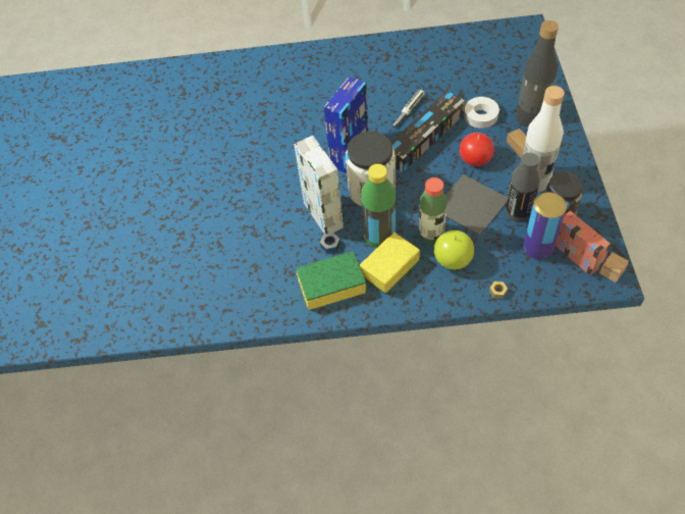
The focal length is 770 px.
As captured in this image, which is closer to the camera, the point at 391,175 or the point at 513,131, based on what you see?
the point at 391,175

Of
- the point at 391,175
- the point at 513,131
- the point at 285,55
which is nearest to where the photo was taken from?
the point at 391,175

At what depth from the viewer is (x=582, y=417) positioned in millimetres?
1992

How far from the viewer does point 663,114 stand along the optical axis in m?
2.541

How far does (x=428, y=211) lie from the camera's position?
1330 mm

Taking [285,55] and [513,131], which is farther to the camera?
[285,55]

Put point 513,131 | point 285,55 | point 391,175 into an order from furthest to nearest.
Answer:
point 285,55, point 513,131, point 391,175

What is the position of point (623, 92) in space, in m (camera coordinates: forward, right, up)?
(2.607, 0.948, 0.556)

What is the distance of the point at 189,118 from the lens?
5.320 ft

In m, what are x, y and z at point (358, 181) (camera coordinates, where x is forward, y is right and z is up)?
(1.399, 0.029, 0.139)

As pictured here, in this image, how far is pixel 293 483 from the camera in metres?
1.940

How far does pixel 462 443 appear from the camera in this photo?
1973 millimetres

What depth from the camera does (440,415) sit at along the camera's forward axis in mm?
2017

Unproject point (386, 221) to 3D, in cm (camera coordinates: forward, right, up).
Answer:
(134.8, 7.8, 6.2)

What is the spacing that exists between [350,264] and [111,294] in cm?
44.0

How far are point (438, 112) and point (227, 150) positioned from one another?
43.4 cm

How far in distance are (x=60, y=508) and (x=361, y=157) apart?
1.249 meters

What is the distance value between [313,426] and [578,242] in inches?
38.18

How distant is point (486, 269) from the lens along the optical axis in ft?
4.500

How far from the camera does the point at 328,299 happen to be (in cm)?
133.7

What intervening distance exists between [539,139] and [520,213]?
0.460 ft

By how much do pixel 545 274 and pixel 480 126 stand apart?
14.25 inches

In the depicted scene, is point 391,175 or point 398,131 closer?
point 391,175
